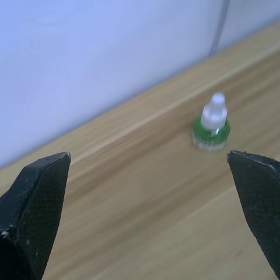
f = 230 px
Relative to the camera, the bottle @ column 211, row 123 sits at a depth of 26.7 cm.
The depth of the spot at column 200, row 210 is 25.4 cm.
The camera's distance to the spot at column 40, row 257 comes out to 6.6 cm.
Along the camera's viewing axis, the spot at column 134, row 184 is 28.4 cm out.
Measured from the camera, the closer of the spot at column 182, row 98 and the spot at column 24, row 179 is the spot at column 24, row 179.
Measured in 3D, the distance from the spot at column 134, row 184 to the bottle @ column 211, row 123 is 11.6 cm.
